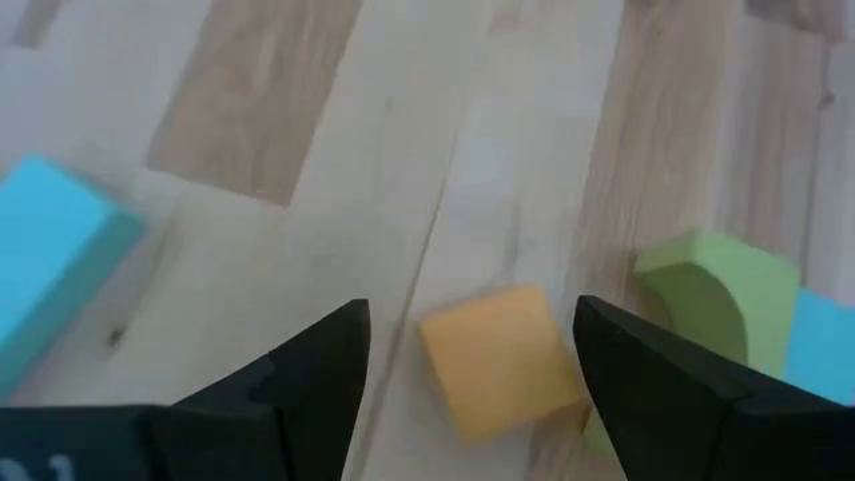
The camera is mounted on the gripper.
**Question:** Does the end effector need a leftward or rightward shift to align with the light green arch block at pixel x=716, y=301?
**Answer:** right

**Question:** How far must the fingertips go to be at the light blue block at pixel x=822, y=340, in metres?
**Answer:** The light blue block at pixel x=822, y=340 is 0.099 m away.

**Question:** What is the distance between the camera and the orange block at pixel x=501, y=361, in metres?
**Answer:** Estimated at 0.119 m.

